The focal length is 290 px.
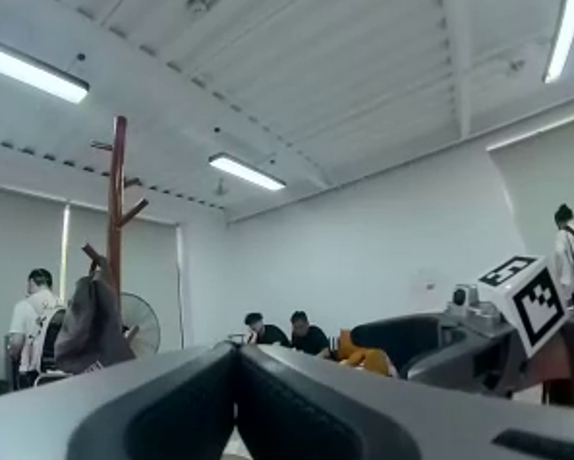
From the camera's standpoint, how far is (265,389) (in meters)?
0.093

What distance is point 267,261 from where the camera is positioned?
4.551 metres

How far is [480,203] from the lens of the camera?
3.437m

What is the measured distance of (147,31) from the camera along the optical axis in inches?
58.94

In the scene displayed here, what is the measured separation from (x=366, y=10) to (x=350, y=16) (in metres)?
0.116

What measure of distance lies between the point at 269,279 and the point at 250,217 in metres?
1.072

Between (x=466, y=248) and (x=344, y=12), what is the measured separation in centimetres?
302.2

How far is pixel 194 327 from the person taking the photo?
4.115m

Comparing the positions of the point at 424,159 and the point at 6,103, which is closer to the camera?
the point at 6,103

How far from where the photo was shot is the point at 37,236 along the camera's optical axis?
101.14 inches

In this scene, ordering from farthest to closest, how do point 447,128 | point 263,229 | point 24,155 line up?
1. point 263,229
2. point 447,128
3. point 24,155

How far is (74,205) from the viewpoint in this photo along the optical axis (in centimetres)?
298.0

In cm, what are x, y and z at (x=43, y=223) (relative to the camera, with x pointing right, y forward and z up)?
(-277.3, 263.8, 2.8)

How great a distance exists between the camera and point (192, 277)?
4.246 metres

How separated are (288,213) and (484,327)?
13.982 feet

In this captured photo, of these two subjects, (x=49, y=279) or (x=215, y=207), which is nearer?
(x=49, y=279)

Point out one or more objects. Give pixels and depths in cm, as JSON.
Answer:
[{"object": "garment", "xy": [89, 319], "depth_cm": 45.7}]

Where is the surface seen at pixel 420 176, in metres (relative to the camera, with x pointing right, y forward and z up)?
(1.782, 3.787, 0.676)
